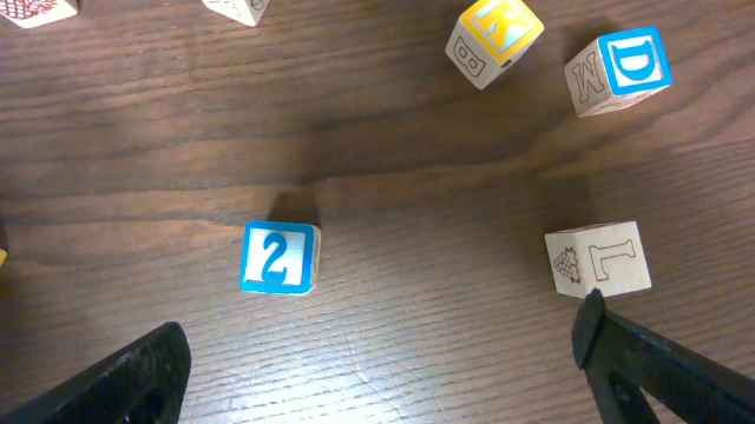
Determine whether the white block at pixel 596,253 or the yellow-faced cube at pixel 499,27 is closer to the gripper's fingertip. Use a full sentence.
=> Out of the white block at pixel 596,253 and the yellow-faced cube at pixel 499,27, the TCP is closer to the white block.
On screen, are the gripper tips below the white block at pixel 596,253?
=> Yes.
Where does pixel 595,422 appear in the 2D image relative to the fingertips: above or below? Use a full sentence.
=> Pixel 595,422 appears below the fingertips in the 2D image.
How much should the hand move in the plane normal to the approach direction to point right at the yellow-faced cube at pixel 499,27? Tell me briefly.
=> Move 5.8 cm to the right and 7.5 cm up.
